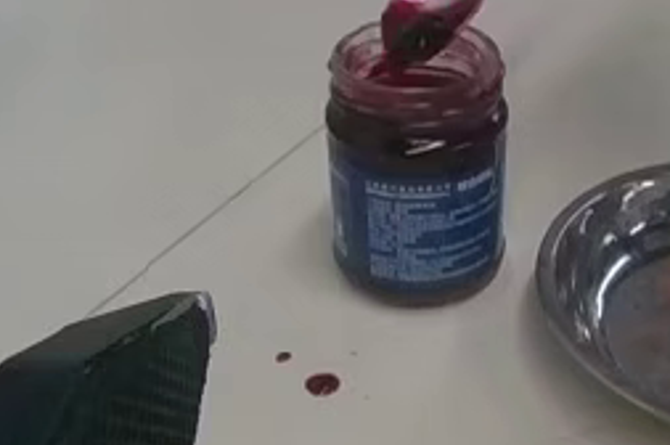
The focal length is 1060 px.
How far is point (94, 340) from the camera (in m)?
0.080
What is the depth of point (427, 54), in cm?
31.3
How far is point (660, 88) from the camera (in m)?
0.478
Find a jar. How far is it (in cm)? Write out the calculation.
Position in the image: (414, 131)
Opposite edges: (330, 162), (502, 167)
Apparent size = √((502 - 330)² + (167 - 162)²) = 172 px
True size ≈ 5.3 cm
Distance from the camera = focal length · true size / apparent size = 1060 · 5.3 / 172 = 32.7 cm
